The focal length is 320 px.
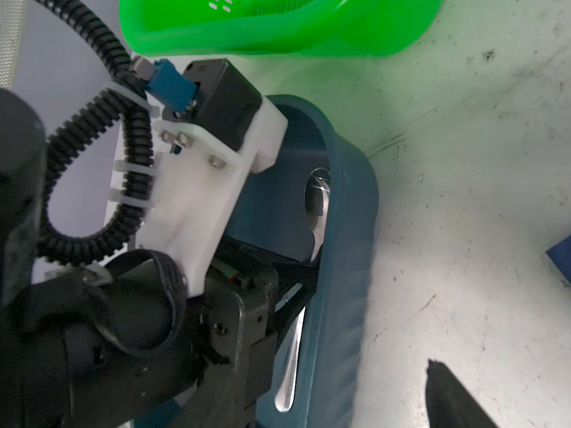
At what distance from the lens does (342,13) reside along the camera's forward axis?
116 mm

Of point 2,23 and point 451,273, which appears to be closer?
point 451,273

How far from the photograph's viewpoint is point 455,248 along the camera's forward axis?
16.8 centimetres

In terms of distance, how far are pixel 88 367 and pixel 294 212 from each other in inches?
6.16

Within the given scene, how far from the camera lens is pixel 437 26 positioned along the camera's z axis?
0.182 m

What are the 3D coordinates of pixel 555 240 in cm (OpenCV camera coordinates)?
(12.6, 1.2, 13.7)

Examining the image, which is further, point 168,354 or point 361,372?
point 361,372

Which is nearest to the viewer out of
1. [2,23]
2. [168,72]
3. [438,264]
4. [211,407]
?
[211,407]

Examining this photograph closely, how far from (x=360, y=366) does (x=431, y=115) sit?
0.151 metres

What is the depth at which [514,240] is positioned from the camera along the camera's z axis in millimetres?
149

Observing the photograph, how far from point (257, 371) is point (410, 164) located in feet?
0.439

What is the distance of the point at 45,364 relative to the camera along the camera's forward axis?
0.357 ft

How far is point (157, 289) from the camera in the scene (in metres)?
0.136

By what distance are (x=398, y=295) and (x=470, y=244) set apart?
0.051m

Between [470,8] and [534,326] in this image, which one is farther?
[470,8]

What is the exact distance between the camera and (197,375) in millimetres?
145

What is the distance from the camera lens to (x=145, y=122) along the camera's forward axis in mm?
128

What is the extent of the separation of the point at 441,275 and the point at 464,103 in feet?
0.300

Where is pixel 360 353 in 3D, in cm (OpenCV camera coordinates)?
(4.9, 8.1, 20.4)

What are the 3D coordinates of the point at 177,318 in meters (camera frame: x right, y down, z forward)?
(-0.040, 0.037, 0.134)

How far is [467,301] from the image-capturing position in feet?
0.533

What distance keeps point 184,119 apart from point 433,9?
0.496ft

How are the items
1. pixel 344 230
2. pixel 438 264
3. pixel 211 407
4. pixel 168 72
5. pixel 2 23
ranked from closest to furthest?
pixel 211 407, pixel 168 72, pixel 344 230, pixel 438 264, pixel 2 23
